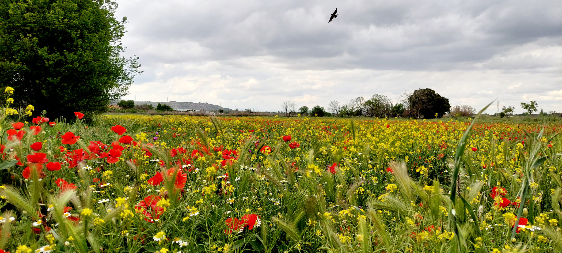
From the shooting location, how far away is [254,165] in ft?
8.70

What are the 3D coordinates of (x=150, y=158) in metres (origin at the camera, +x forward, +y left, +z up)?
(2.92, 1.32, -0.32)

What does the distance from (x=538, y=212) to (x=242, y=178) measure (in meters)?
1.80

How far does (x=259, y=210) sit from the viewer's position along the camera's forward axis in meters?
1.58

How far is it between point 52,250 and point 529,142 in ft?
9.28

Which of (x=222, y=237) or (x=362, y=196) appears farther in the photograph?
(x=362, y=196)

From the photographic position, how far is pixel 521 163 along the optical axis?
249cm

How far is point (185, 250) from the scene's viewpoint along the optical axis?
1.31m

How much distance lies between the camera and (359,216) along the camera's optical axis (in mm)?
1359

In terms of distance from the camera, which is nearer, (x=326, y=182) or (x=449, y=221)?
(x=449, y=221)

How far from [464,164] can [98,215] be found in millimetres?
3344

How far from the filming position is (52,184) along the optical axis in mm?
2236

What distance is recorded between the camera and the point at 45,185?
229 cm

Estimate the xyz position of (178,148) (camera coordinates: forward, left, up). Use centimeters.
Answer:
(274, 98, -21)

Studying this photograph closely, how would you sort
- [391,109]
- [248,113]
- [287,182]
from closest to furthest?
[287,182]
[248,113]
[391,109]

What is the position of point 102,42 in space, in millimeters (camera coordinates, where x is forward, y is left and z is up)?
(14047, 8658, 4064)

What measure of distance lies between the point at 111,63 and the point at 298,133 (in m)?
15.2

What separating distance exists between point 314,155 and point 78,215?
5.57 feet

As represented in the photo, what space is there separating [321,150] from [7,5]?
56.1 feet

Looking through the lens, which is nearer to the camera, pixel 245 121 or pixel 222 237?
pixel 222 237

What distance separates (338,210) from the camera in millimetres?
1809

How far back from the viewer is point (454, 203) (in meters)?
0.64

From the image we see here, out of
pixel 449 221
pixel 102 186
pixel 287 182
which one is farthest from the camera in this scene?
pixel 287 182
